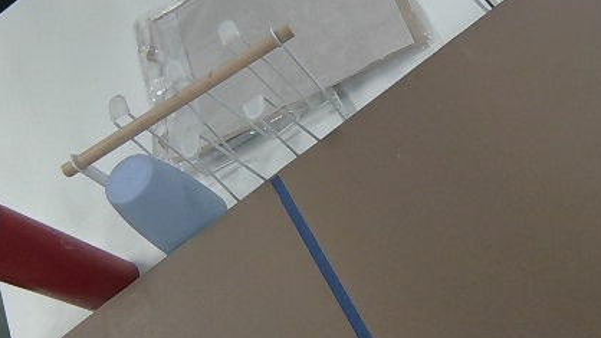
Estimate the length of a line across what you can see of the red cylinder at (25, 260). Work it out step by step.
Physical size ~ 6.2 cm
Opposite edges: (16, 287), (39, 222)
Size in pixels = sqrt((39 - 16)**2 + (287 - 222)**2) = 69 px
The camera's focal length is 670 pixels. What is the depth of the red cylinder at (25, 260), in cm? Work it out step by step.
Depth = focal length * physical size / size in pixels = 670 * 6.2 / 69 = 60.2 cm
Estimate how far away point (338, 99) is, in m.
0.752
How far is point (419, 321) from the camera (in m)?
0.515
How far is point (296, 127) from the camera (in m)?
0.750
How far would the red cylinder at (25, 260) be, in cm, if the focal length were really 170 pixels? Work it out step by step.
Depth = focal length * physical size / size in pixels = 170 * 6.2 / 69 = 15.3 cm
